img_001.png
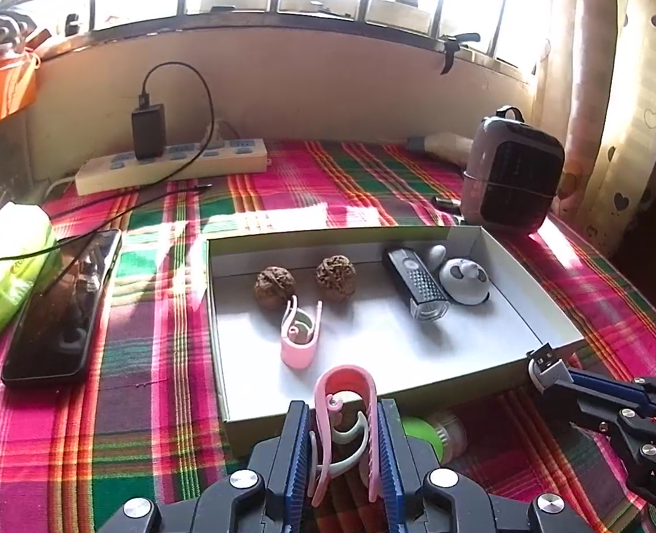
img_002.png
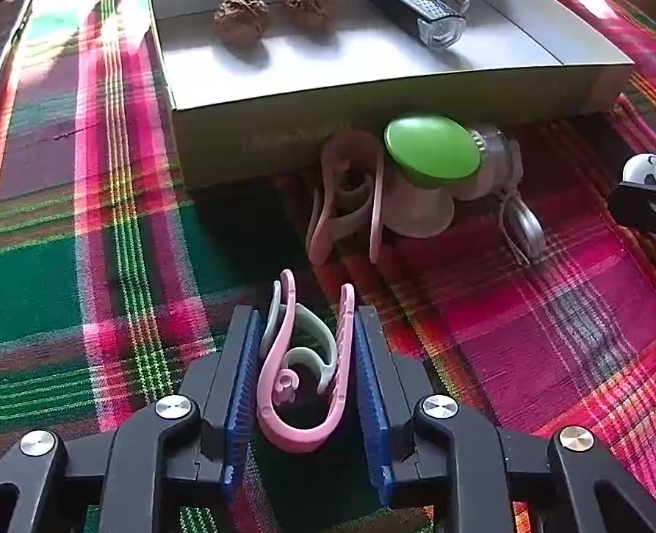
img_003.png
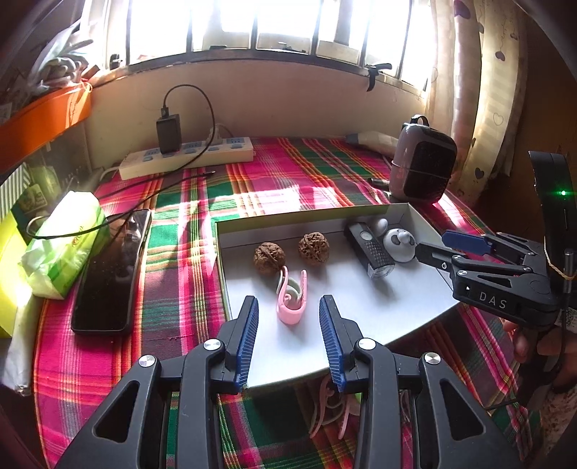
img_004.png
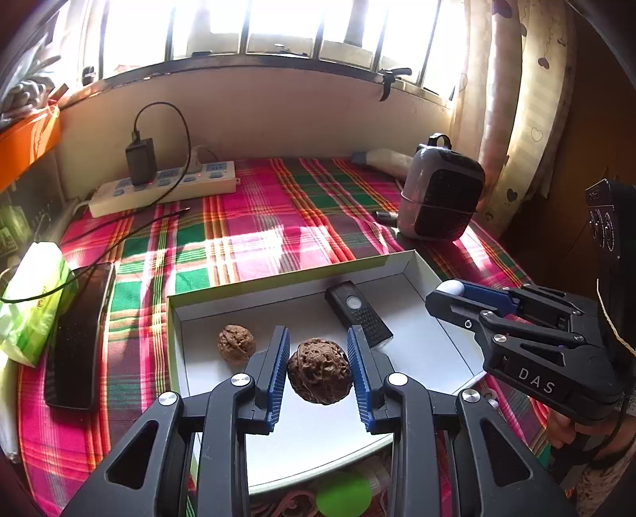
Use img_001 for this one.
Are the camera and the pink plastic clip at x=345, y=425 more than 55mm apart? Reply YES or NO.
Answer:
YES.
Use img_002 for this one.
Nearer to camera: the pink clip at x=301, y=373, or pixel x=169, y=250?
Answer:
That's the pink clip at x=301, y=373.
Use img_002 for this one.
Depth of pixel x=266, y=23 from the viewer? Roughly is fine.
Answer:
I'd say 203mm.
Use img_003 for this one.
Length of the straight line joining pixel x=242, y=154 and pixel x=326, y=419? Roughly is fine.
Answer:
They're about 383mm apart.
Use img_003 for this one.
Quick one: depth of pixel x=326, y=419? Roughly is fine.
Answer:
Approximately 113mm.
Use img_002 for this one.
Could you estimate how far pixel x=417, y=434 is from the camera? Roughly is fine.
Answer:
I'd say 78mm.
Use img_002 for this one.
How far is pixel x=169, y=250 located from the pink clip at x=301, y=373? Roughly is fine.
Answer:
They're about 60mm apart.
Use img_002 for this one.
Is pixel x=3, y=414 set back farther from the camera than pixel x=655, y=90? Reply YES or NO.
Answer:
NO.
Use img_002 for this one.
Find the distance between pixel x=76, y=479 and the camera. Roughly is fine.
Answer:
Roughly 63mm.
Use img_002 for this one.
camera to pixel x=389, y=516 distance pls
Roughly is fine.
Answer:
The depth is 106mm.
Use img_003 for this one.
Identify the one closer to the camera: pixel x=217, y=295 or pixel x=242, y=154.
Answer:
The nearer one is pixel x=217, y=295.
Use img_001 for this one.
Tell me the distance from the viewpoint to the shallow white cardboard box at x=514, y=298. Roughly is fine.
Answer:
Estimated at 270mm.
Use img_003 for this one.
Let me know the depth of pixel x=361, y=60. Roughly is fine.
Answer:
It's about 399mm away.
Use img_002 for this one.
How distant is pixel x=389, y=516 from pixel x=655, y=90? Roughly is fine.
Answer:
I get 330mm.
